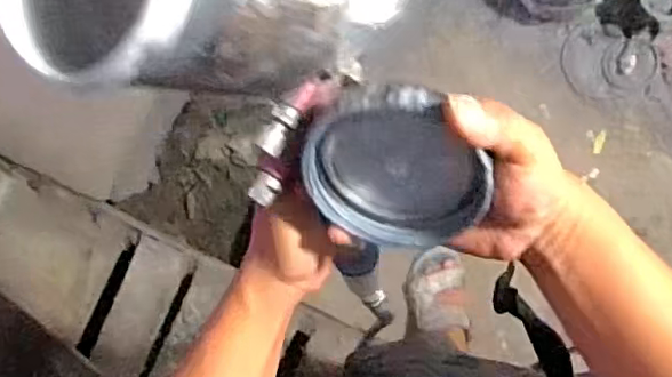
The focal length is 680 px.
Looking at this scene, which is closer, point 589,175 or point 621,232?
point 621,232

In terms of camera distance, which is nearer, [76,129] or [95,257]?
[95,257]

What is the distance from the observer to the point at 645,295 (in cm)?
36.0

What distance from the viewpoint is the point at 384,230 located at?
390mm

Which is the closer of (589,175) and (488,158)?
(488,158)

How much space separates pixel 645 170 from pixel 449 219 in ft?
3.600

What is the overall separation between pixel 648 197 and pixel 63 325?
124.1 centimetres

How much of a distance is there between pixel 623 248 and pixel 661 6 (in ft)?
3.445

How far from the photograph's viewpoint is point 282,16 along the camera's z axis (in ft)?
0.841

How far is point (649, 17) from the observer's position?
1.260 metres

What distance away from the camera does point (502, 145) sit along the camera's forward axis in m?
0.328

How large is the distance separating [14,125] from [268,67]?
1755mm

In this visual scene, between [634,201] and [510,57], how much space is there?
1.235ft

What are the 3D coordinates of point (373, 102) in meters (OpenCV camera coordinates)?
(0.018, -0.042, 0.331)

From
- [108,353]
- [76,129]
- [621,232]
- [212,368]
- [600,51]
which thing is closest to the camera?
[621,232]

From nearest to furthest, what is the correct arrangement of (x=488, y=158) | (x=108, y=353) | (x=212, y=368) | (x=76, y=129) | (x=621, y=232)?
(x=488, y=158)
(x=621, y=232)
(x=212, y=368)
(x=108, y=353)
(x=76, y=129)

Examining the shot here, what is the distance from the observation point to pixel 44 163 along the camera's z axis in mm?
1846

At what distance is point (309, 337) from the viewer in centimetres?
142.1

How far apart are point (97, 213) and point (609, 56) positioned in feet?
3.619

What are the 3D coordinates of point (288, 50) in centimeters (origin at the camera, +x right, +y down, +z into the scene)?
(-1.9, -5.5, 27.1)

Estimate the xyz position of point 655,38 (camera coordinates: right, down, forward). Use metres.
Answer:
(0.602, -0.283, 1.282)

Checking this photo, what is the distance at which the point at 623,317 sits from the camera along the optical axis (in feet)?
1.186

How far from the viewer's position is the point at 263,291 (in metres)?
0.435
